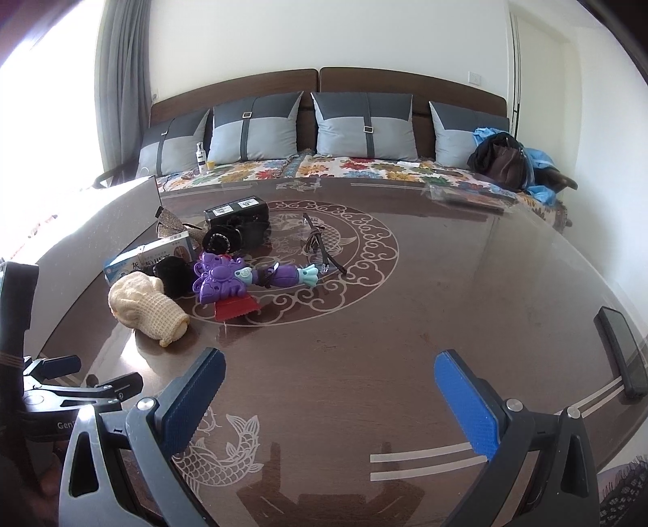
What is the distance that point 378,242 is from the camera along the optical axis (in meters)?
0.35

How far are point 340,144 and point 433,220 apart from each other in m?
0.98

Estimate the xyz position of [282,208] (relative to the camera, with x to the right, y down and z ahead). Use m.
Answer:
(-0.089, -0.136, 0.463)

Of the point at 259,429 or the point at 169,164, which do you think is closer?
the point at 259,429

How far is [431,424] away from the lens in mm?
149

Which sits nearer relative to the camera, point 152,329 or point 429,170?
point 152,329

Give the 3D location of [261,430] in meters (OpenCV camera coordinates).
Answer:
(-0.047, 0.108, 0.149)

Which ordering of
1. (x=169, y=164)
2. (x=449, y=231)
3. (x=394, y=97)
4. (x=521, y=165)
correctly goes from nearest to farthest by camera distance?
(x=449, y=231)
(x=521, y=165)
(x=394, y=97)
(x=169, y=164)

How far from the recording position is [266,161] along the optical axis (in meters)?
1.20

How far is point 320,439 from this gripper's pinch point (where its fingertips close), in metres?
0.08

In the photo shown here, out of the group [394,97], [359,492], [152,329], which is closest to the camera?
[359,492]

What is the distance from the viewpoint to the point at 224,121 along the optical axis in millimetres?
1174

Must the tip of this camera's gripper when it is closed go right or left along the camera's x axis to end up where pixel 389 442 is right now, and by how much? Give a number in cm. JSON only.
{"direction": "right", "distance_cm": 4.1}

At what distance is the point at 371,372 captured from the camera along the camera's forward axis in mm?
189

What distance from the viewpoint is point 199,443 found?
134mm

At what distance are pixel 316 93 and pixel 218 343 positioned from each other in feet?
4.84

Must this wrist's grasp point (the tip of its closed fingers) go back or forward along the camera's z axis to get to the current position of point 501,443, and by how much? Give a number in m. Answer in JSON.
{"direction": "back", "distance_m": 0.084}

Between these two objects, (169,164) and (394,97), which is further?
(169,164)

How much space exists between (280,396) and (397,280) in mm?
183

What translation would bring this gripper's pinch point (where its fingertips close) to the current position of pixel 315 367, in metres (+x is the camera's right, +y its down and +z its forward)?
(-0.011, 0.036, 0.065)

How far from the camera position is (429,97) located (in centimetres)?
114.9

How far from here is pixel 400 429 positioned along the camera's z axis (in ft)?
0.49

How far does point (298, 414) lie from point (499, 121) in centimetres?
182.7

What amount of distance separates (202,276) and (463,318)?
0.875ft

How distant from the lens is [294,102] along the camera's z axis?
3.826ft

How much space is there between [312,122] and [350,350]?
56.31 inches

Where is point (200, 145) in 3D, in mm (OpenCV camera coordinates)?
(-655, -683, 1027)
